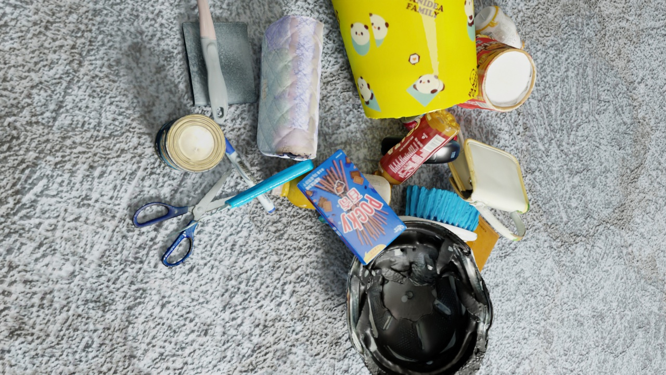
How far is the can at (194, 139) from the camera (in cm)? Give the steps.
Endpoints: (154, 143), (225, 144)
Physical size ≈ 9.5 cm
Size in pixels = √((225 − 154)² + (144 − 143)²) = 71 px
Focal length ≈ 480 px
Distance from the camera = focal length × physical size ÷ size in pixels = 480 × 9.5 ÷ 71 = 64.2 cm
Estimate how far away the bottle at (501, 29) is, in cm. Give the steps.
Endpoints: (474, 24), (522, 42)
Physical size ≈ 9.7 cm
Size in pixels = √((522 − 474)² + (42 − 24)²) = 51 px
Distance from the camera = focal length × physical size ÷ size in pixels = 480 × 9.7 ÷ 51 = 91.3 cm
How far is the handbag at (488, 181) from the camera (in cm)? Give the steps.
Endpoints: (448, 163), (524, 235)
Physical size ≈ 19.0 cm
Size in pixels = √((524 − 448)² + (235 − 163)²) = 105 px
Distance from the camera = focal length × physical size ÷ size in pixels = 480 × 19.0 ÷ 105 = 86.9 cm
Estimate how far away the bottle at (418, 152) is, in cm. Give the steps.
Endpoints: (382, 176), (452, 114)
Physical size ≈ 15.4 cm
Size in pixels = √((452 − 382)² + (176 − 114)²) = 94 px
Distance from the camera = focal length × physical size ÷ size in pixels = 480 × 15.4 ÷ 94 = 78.6 cm
